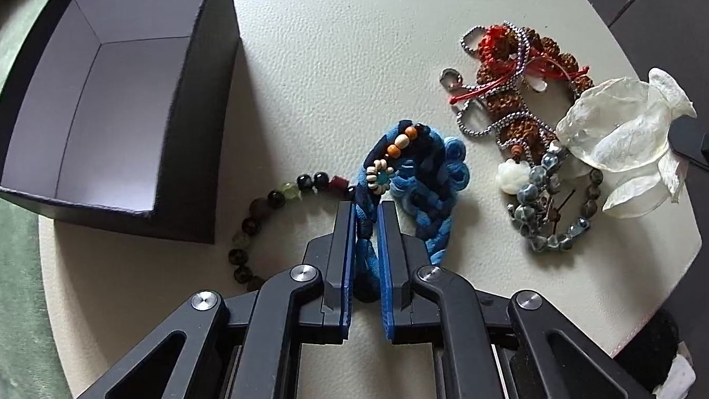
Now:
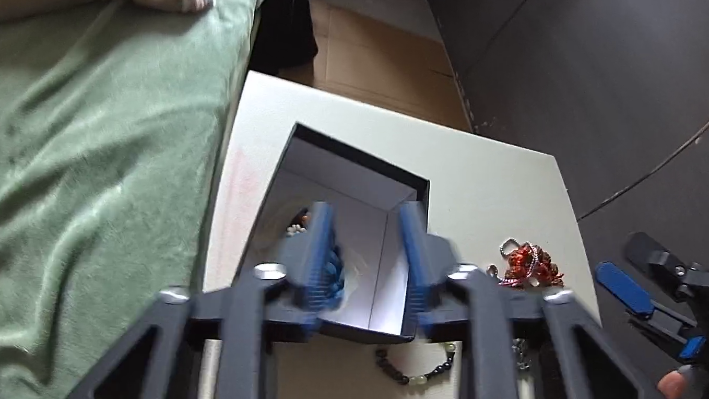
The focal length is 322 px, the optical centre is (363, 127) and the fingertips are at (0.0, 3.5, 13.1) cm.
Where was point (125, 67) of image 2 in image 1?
out of view
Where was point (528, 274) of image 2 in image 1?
[517, 70]
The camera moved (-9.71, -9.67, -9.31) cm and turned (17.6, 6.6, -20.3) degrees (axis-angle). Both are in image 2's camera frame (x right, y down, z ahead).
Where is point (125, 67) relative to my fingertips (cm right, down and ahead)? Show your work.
In image 1: out of view, so can't triangulate
Depth by eye ≈ 22.7 cm
Right of the camera ≈ -21.4 cm
Down from the camera ≈ -5.4 cm
Offset = (right, down, depth) - fingertips = (-21.4, -5.4, 22.7) - (0.0, 3.5, 13.1) = (-21.4, -8.9, 9.6) cm
Would the fingertips close on that exact spot? no
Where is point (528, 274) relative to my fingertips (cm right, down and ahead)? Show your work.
In image 1: (517, 70)
Lens distortion: too large to triangulate
Depth by eye ≈ 25.9 cm
Right of the camera ≈ 15.9 cm
Down from the camera ≈ 14.3 cm
Offset = (right, down, depth) - fingertips = (15.9, 14.3, 25.9) - (0.0, 3.5, 13.1) = (15.9, 10.8, 12.8) cm
Would the fingertips close on that exact spot? no
